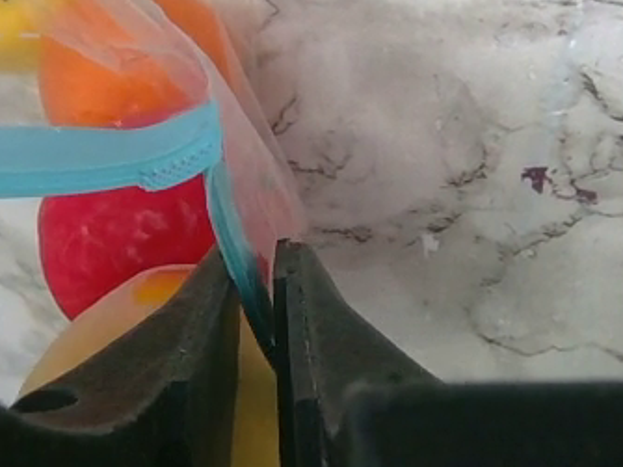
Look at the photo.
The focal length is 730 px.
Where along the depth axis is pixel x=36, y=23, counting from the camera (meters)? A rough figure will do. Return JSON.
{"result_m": 0.26}
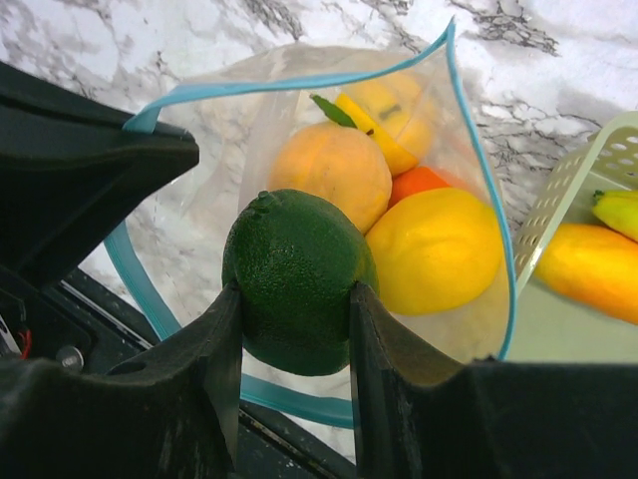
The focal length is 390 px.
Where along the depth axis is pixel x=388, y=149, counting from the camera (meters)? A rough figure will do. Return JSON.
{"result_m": 0.25}
